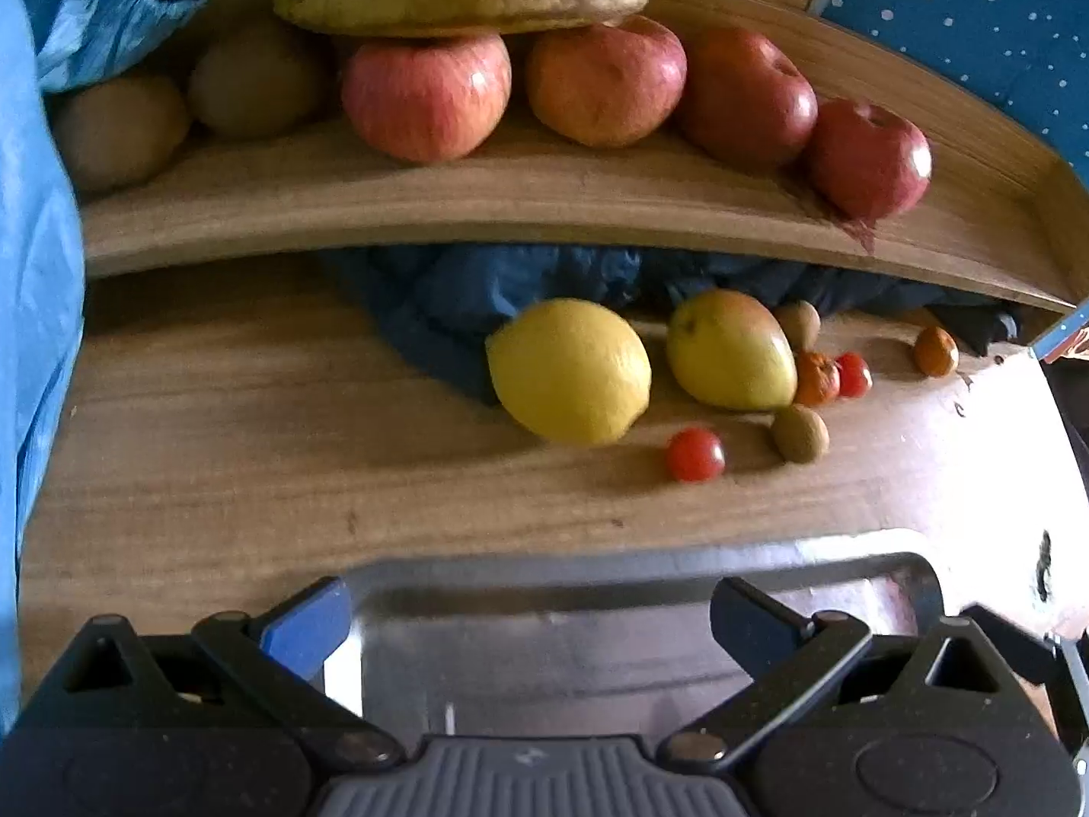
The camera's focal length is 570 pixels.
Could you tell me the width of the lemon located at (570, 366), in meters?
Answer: 0.061 m
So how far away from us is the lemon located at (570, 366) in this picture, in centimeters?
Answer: 20.2 cm
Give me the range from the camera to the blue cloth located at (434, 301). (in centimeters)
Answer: 22.2 cm
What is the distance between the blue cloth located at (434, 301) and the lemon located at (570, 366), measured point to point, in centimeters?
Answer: 6.4 cm
